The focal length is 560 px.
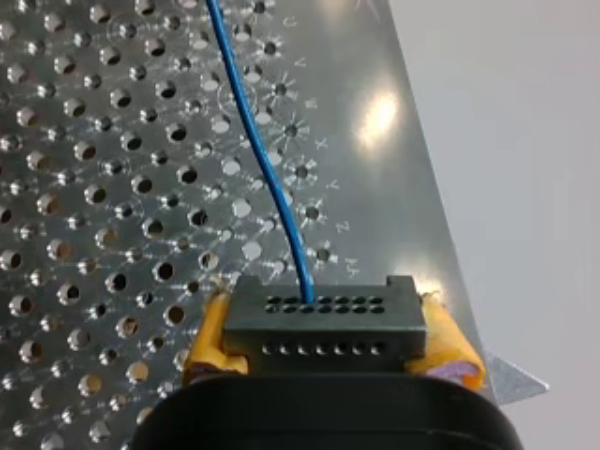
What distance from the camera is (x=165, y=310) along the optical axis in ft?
0.811

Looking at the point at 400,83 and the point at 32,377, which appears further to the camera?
the point at 400,83

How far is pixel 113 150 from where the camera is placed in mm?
254

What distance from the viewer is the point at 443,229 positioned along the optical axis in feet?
0.865

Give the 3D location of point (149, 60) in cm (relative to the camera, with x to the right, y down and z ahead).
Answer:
(-6.8, -7.4, 25.9)

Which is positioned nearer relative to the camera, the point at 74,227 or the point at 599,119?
the point at 74,227

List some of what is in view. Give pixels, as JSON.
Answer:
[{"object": "connector", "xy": [325, 327]}]

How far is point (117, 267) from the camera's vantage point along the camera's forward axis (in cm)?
24.8

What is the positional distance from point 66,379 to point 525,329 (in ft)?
0.705

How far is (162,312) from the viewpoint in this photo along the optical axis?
0.247m

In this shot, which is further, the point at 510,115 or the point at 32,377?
the point at 510,115

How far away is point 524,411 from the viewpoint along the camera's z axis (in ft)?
0.897

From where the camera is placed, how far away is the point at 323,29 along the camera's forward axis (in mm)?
270

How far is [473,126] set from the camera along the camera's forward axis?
28.4cm

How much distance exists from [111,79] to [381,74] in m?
0.124

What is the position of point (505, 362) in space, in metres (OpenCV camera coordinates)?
(0.101, 0.068, 0.275)

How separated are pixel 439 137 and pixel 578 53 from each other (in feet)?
0.289

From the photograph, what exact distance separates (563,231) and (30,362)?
25.7 cm
